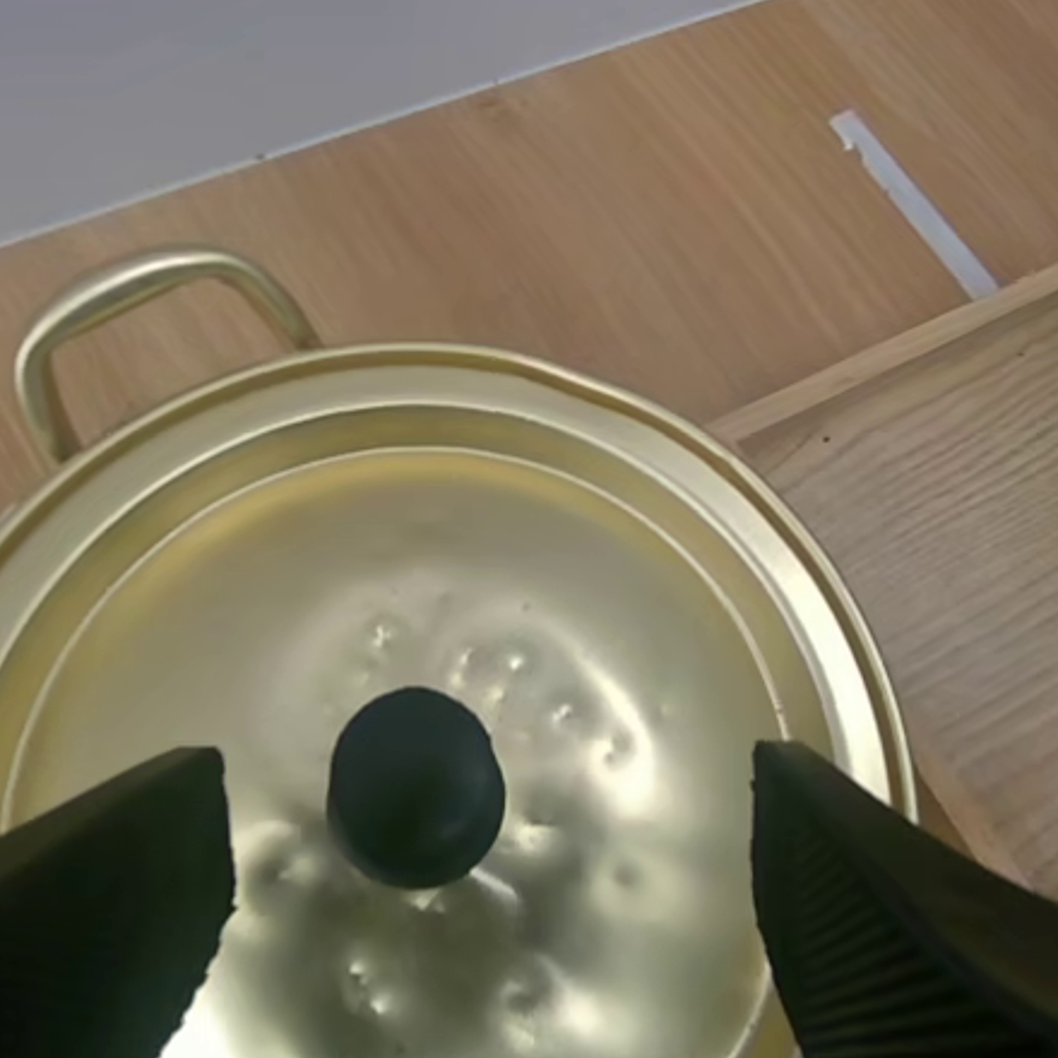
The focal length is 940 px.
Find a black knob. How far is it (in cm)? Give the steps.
Pixel: (417, 785)
Endpoints: (417, 686), (417, 888)
Span in the image = 888 - 686 = 202 px
Actual span ≈ 2.9 cm
Distance = focal length · actual span / span in the image = 940 · 2.9 / 202 = 13.5 cm
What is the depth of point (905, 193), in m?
0.317
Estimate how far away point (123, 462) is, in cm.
16.5
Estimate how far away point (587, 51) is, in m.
0.320
